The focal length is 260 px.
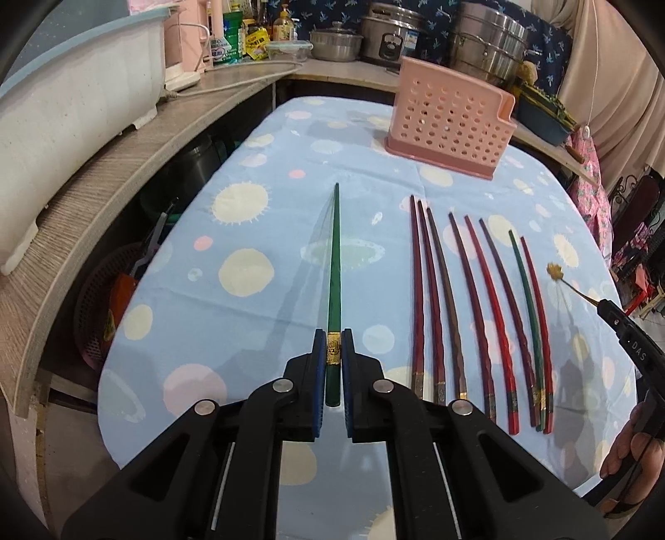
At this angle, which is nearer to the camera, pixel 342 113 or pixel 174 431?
pixel 174 431

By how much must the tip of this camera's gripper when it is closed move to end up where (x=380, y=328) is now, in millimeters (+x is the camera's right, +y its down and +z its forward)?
(36, 10, 58)

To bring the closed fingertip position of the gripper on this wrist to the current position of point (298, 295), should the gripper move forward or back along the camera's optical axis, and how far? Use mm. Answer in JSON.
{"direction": "forward", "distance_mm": 68}

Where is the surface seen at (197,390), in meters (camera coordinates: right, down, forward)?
(-0.096, 0.085, 0.147)

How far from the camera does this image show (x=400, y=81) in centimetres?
26.5

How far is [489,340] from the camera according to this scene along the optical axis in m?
0.187

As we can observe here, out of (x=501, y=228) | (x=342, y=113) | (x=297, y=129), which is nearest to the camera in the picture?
(x=501, y=228)

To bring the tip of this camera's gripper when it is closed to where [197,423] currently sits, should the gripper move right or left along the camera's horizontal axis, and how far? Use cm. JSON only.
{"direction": "left", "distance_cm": 3.7}

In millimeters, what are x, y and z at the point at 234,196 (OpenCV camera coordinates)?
(-110, -81, 261)

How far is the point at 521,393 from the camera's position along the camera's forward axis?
0.158 metres

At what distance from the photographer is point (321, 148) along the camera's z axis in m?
0.331

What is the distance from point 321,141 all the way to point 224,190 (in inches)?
6.52

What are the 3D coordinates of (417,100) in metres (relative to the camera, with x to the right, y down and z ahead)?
(0.111, -0.222, 0.269)

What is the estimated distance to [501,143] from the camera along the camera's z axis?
288 millimetres

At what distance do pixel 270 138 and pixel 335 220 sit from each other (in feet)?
0.686

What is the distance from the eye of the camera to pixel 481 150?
30.4cm

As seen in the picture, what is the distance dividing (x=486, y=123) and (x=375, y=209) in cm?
22.3

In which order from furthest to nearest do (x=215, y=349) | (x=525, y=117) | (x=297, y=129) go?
(x=525, y=117), (x=297, y=129), (x=215, y=349)

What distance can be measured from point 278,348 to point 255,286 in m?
0.055

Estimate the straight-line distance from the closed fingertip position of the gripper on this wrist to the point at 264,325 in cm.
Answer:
7.3

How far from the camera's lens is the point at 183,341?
166mm

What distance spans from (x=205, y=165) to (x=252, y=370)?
480mm

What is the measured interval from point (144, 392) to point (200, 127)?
12.04 inches

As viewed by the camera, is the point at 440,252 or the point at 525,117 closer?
the point at 440,252

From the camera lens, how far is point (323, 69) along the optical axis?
55.7 cm

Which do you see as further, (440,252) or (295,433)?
(440,252)

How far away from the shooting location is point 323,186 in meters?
0.278
